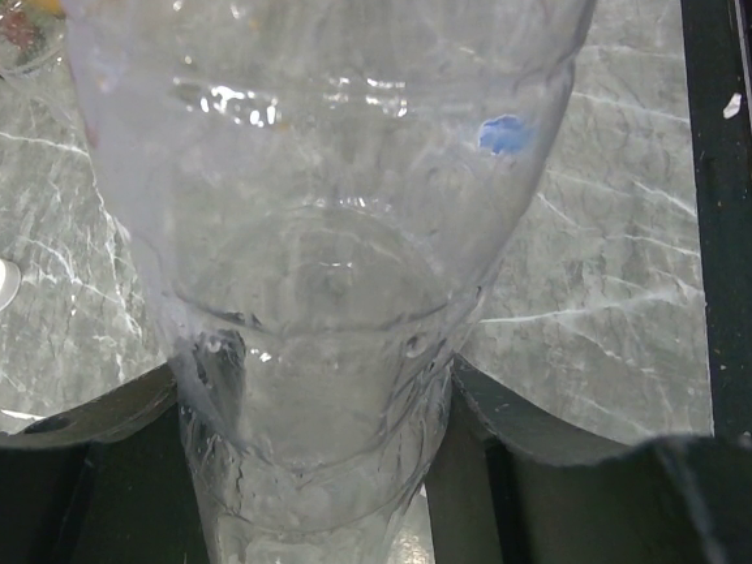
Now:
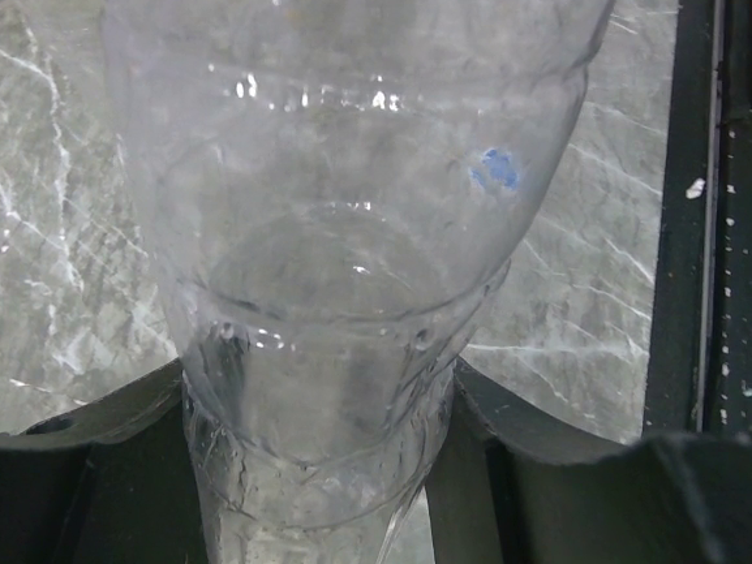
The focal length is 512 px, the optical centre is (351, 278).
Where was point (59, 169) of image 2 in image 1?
[107, 233]
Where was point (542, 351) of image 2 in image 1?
[584, 311]
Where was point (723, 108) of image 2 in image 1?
[747, 12]
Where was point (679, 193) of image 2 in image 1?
[714, 115]
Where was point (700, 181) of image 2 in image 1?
[736, 96]
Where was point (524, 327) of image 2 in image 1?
[561, 290]
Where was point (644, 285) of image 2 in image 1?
[686, 221]
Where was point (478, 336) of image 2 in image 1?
[513, 309]
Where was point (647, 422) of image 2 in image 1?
[720, 366]
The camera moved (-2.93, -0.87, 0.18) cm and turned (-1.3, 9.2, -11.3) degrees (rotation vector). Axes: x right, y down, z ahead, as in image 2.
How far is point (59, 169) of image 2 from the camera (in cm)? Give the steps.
Match in image 1: (107, 233)
Lens distortion: small
With the camera's turn undone = (107, 233) rotated by (1.3, -9.2, 11.3) degrees = (13, 156)
Disparity in x = 13 - 59 = -46 px
Pixels from centre = 13 - 351 = -338 px
Depth = (focal length * move right - pixels from centre * move ahead) / disparity = (512 * (-2.93) - (-338) * 0.18) / (-46) = (-1500.16 - (-60.84)) / (-46) = -1439.32 / (-46) = 31.3 cm
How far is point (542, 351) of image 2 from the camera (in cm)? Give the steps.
Match in image 1: (584, 311)
Lens distortion: small
With the camera's turn undone = (584, 311) rotated by (1.3, -9.2, 11.3) degrees = (482, 333)
Disparity in x = 482 - 542 = -60 px
Pixels from centre = 482 - 351 = 131 px
Depth = (focal length * move right - pixels from centre * move ahead) / disparity = (512 * (-2.93) - 131 * 0.18) / (-60) = (-1500.16 - 23.58) / (-60) = -1523.74 / (-60) = 25.4 cm
